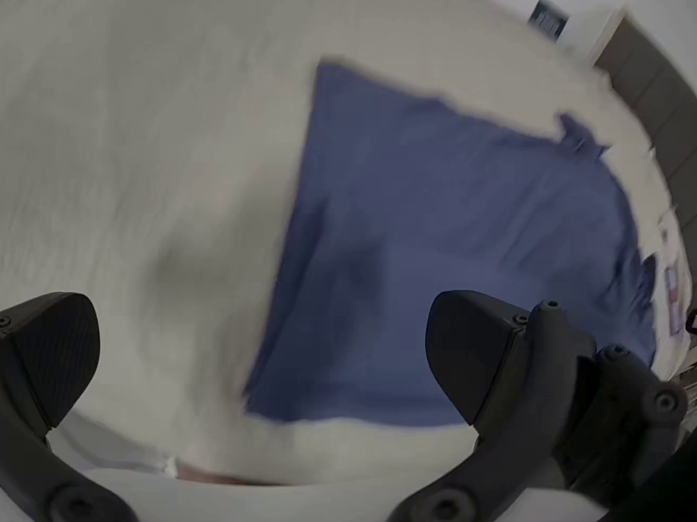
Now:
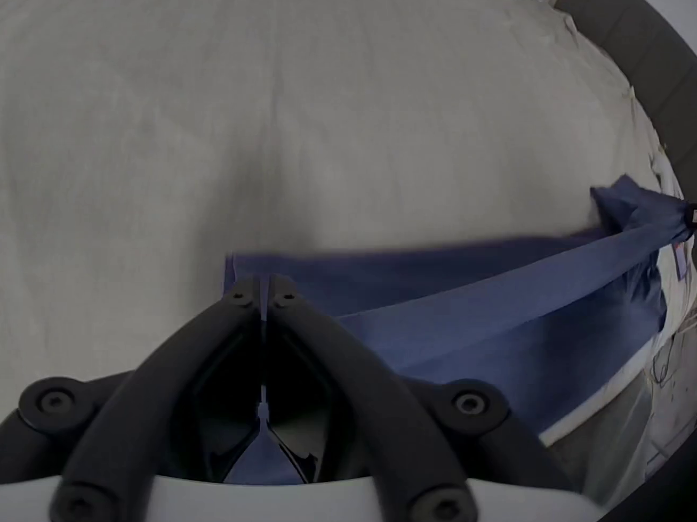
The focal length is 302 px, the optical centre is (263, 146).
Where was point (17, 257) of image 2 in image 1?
[104, 140]
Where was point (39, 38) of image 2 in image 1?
out of view
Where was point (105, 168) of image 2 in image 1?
[204, 87]
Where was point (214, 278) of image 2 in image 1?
[291, 184]
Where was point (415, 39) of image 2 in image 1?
[465, 59]
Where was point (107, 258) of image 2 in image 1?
[198, 152]
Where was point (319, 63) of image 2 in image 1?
[386, 55]
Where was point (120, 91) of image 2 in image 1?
[221, 37]
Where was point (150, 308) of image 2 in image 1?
[231, 197]
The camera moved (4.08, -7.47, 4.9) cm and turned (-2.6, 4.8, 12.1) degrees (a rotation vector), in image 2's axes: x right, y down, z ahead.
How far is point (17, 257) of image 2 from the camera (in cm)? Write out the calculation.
In image 1: (104, 140)
Lens distortion: too large to triangulate
Depth by eye ≈ 18.0 cm
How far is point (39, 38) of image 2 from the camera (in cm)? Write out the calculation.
In image 1: out of view, so can't triangulate
Depth by eye ≈ 34.9 cm
